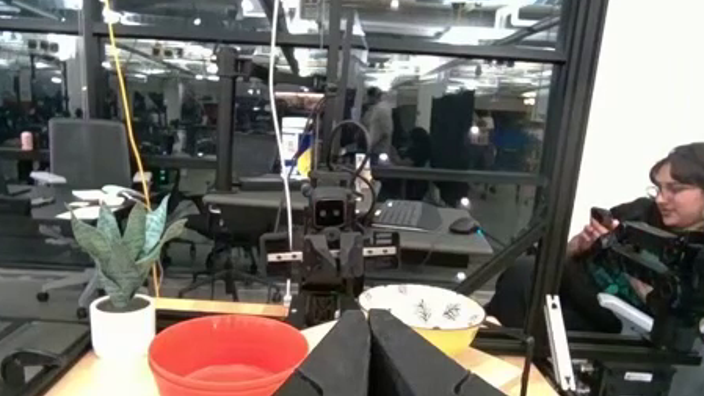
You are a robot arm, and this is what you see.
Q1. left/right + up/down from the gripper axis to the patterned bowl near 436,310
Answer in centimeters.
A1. 11.0 to the right, then 19.2 down

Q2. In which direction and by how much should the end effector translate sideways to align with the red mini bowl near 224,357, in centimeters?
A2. 9.5 to the left

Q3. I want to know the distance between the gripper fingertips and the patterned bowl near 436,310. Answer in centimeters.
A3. 44.1

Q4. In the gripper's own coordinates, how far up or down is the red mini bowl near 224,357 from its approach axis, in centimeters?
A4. 19.0 down

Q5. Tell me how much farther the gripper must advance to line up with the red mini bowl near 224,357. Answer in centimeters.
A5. 28.8

